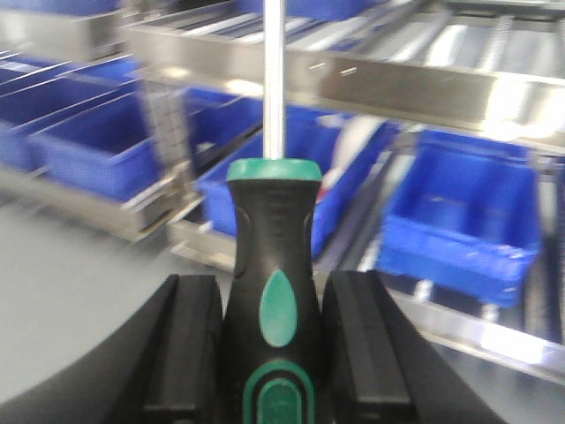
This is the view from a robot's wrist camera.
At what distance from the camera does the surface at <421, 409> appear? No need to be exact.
7 cm
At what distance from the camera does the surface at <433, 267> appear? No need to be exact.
103 cm
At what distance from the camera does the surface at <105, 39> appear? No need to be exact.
101 cm
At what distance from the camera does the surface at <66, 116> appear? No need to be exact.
161 cm
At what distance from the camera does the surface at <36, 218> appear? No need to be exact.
197 cm
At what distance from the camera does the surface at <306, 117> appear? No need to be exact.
151 cm
